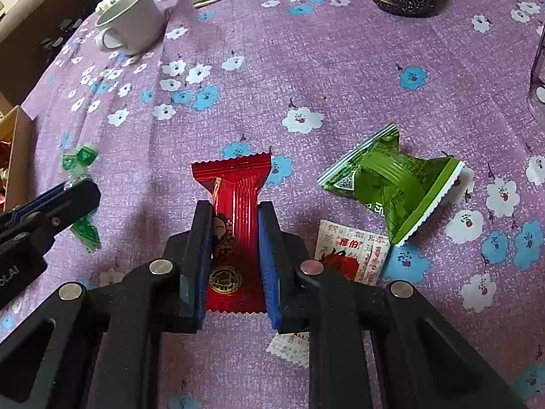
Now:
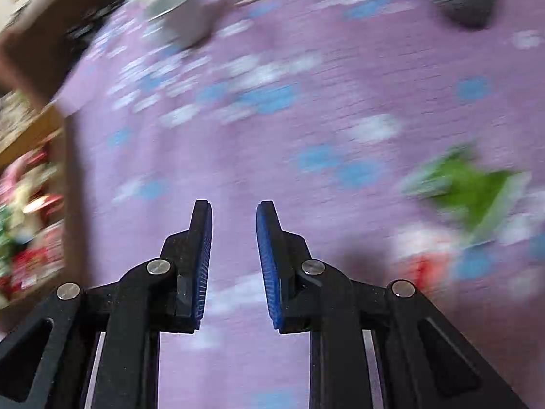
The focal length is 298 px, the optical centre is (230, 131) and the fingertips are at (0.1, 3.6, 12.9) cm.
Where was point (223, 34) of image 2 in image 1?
[166, 38]
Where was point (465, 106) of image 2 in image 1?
[397, 96]
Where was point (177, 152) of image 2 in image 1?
[115, 151]
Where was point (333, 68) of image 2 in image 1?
[264, 64]
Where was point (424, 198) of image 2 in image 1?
[344, 192]
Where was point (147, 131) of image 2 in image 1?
[90, 133]
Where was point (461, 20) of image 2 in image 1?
[404, 10]
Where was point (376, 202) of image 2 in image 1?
[294, 197]
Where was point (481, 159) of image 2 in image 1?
[415, 150]
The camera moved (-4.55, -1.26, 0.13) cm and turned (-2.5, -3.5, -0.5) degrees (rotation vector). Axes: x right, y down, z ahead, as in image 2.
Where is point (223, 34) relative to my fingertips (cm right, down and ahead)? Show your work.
In image 1: (166, 38)
Lens distortion: small
With the camera's turn undone = (166, 38) rotated by (2.5, 3.5, 0.5) degrees = (185, 24)
Disparity in x = 185 - 223 = -38 px
Pixels from centre = 185 - 230 = -45 px
Depth = (focal length * move right - pixels from centre * move ahead) / disparity = (298 * (-4.55) - (-45) * 0.13) / (-38) = (-1355.9 - (-5.85)) / (-38) = -1350.05 / (-38) = 35.5 cm
Right of the camera ≈ -0.8 cm
Down from the camera ≈ -12.0 cm
Offset = (right, down, depth) - fingertips = (-0.8, -12.0, 35.5) - (0.1, 3.6, 12.9) = (-0.9, -15.6, 22.6) cm
Between the fingers? no
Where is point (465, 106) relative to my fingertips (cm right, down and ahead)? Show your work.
In image 1: (397, 96)
Lens distortion: too large to triangulate
Depth ≈ 16.7 cm
Right of the camera ≈ 17.2 cm
Down from the camera ≈ -1.8 cm
Offset = (right, down, depth) - fingertips = (17.2, -1.8, 16.7) - (0.1, 3.6, 12.9) = (17.1, -5.4, 3.8) cm
Between the fingers? no
